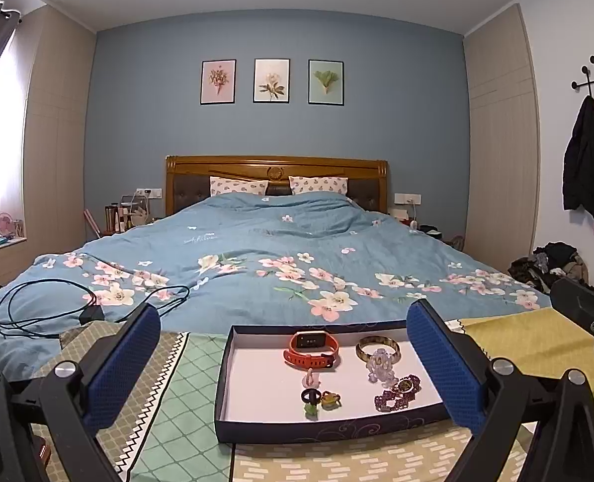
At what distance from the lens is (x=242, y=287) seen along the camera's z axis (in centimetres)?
71.8

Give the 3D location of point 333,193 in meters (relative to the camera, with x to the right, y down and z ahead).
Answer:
(0.266, -0.337, 2.178)

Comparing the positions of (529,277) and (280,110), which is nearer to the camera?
(529,277)

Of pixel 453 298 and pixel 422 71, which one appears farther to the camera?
pixel 422 71

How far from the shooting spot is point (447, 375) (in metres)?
0.080

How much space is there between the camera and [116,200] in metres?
2.429

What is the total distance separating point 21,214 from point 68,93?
45.21 inches

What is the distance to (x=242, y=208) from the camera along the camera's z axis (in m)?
2.019

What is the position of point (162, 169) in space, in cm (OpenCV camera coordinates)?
(-114.6, -60.4, 238.9)

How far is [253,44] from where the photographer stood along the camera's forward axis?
2193mm

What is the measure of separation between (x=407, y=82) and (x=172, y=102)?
206.7cm

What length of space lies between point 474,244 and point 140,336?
2.871 m

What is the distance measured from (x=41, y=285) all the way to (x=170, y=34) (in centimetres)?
251.9

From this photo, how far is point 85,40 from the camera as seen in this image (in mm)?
1902

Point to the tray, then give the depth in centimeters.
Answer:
(329,429), 23.8 centimeters

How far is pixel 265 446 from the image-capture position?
235 mm

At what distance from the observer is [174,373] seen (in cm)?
32.9

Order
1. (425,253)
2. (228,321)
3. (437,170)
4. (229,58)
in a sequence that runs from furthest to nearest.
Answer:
1. (437,170)
2. (229,58)
3. (425,253)
4. (228,321)
